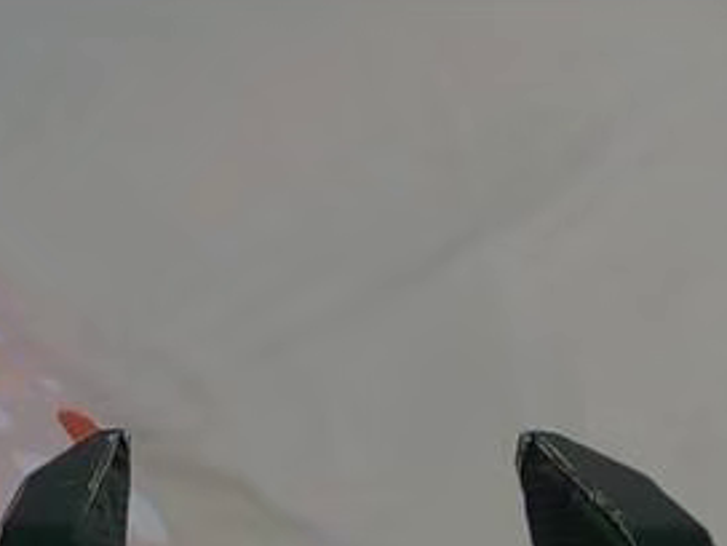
the surface at (x=567, y=333) depth (from camera) (cm) ... 59.0
the surface at (x=463, y=151) depth estimate (cm) ... 72.8
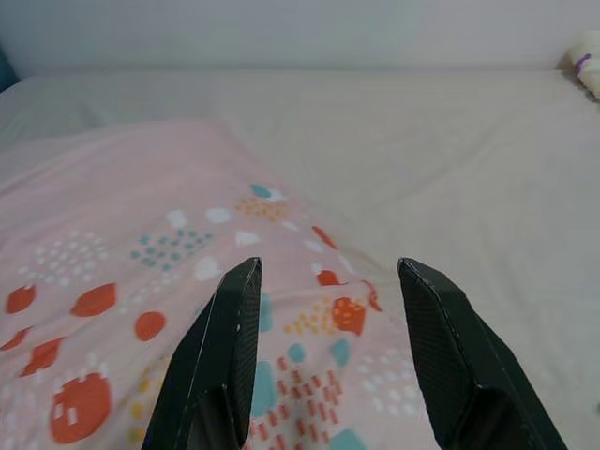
the surface at (x=177, y=15) depth (from camera) (cm) ... 81.3
the surface at (x=439, y=297) depth estimate (cm) ... 8.4
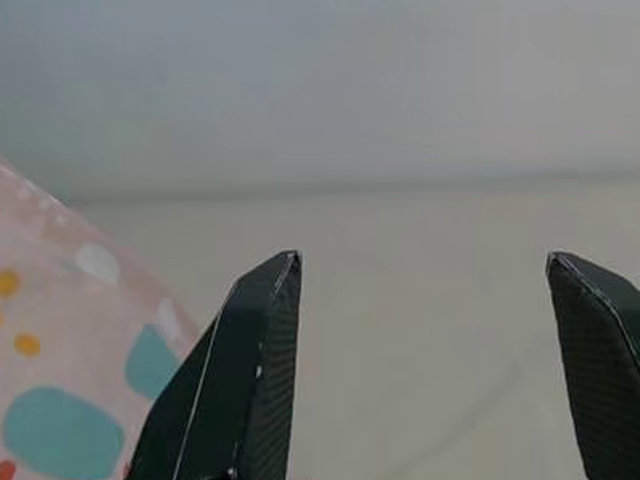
the surface at (x=276, y=342) depth (from camera) (cm) ... 9.1
the surface at (x=577, y=279) depth estimate (cm) ... 9.5
